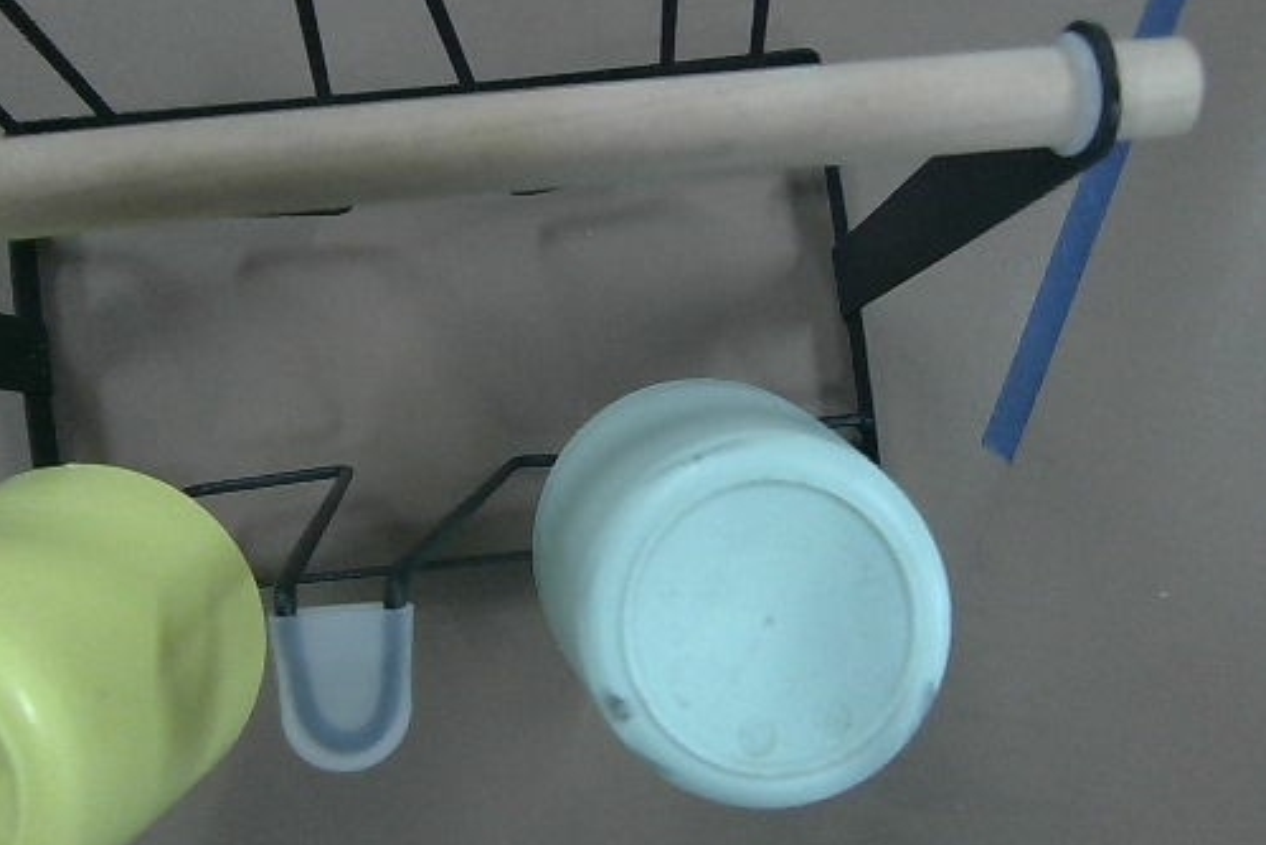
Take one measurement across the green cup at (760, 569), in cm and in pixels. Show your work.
Real span ≈ 5.7 cm
Endpoints: (607, 723), (869, 461)
Span in pixels = √((869 - 607)² + (723 - 461)²) = 371 px
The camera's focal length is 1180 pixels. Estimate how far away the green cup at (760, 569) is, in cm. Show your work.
Distance = focal length · real span / span in pixels = 1180 · 5.7 / 371 = 18.1 cm
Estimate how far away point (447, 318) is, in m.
0.334
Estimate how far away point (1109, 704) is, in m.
0.331
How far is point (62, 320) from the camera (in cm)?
33.0
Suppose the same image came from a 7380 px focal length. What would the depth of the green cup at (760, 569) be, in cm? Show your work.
Distance = focal length · real span / span in pixels = 7380 · 5.7 / 371 = 113.4 cm
